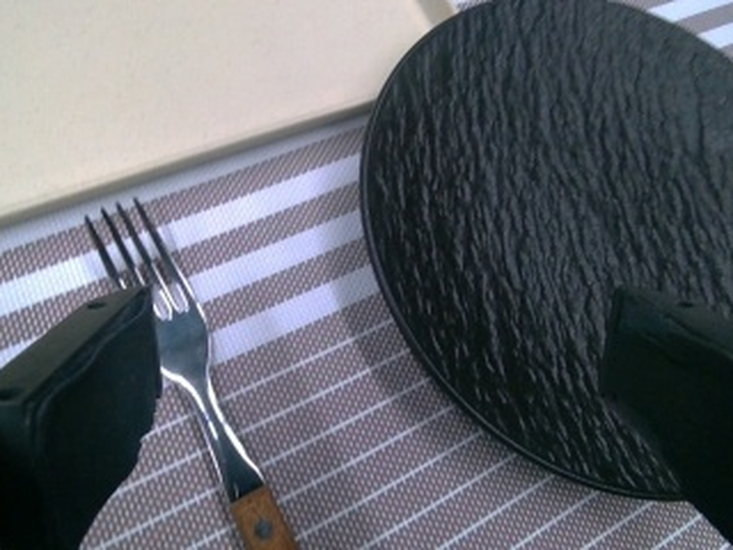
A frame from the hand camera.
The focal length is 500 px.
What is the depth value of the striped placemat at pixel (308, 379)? 0.177 meters
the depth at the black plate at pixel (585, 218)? 0.214 meters
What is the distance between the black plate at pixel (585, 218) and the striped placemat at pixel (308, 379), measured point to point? 0.132 meters
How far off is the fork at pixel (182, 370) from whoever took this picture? 0.167 meters
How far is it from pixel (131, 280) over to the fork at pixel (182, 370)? 0.038 meters
